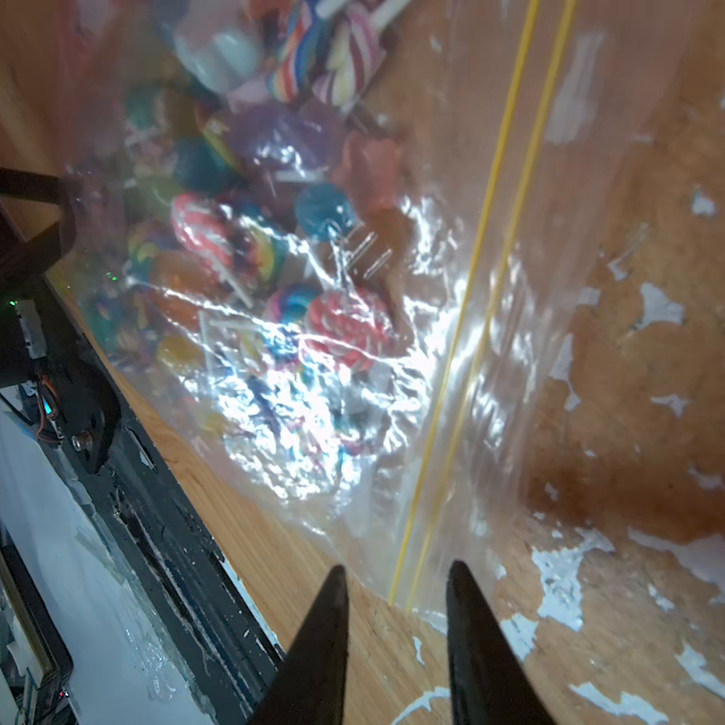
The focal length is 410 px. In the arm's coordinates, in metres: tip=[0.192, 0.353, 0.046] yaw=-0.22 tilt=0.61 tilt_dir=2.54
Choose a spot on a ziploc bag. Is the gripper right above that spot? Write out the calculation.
Ziploc bag: pixel (446, 112)
Going straight down, the gripper lands at: (460, 512)
Error right in the picture ≈ -0.007 m
Error up in the picture ≈ 0.101 m
Picture right, in the arm's axes = (cos(yaw), sin(yaw)) = (cos(-0.22), sin(-0.22)) = (0.976, -0.218)
Picture up, in the arm's axes = (-sin(yaw), cos(yaw)) = (0.218, 0.976)
Move = error right * picture right + error up * picture up = -0.007 * (0.976, -0.218) + 0.101 * (0.218, 0.976) = (0.015, 0.100) m
New position = tip + move = (0.192, 0.353) + (0.015, 0.100) = (0.207, 0.453) m
Distance to move = sqrt(0.015^2 + 0.100^2) = 0.101 m
Lined up (within 0.02 m)? 0.101 >= 0.02, so no
